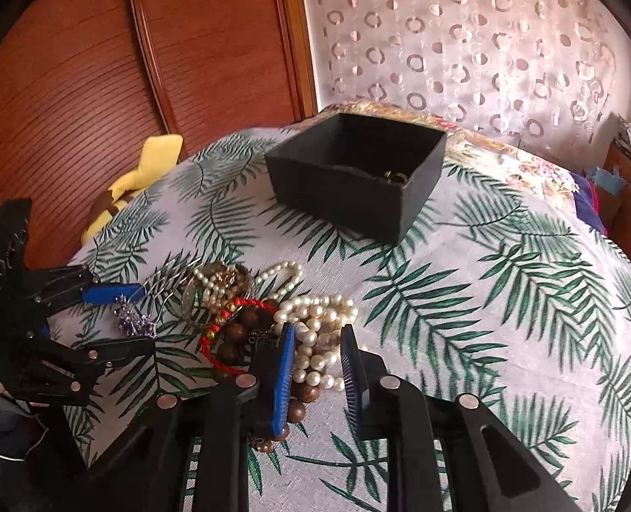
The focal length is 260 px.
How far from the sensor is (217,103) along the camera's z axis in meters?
0.85

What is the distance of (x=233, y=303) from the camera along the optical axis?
0.15 metres

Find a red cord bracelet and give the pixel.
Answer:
(231,321)

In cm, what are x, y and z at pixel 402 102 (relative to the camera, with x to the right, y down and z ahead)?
(68.0, -121.8, 170.0)

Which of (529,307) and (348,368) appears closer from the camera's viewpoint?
(348,368)

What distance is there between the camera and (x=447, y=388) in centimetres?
11.8

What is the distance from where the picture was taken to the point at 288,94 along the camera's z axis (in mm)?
1142

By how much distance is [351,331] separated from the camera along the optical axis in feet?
0.36

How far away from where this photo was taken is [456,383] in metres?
0.12

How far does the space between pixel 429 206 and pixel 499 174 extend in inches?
33.26

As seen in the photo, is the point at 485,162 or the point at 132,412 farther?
the point at 485,162

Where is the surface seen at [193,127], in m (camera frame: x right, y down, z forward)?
(-0.459, -0.490, 0.813)

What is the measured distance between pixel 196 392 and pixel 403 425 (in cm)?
13.4

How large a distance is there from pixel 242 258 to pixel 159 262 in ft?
0.31

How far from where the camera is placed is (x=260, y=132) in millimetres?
420

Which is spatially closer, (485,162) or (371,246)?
(371,246)

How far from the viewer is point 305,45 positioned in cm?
163.2

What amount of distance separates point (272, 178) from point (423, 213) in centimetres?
14.0
